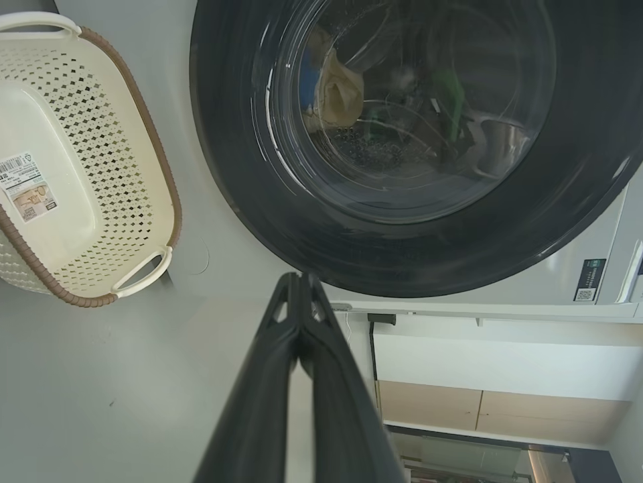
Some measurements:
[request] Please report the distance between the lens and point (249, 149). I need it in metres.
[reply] 0.401 m.
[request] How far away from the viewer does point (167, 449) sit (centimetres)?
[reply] 64.6 cm.
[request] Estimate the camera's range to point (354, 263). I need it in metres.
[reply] 0.440 m.
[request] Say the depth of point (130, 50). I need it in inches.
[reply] 15.1 in.
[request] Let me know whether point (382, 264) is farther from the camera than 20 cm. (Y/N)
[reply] Y.
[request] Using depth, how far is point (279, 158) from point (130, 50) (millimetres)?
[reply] 232 mm.
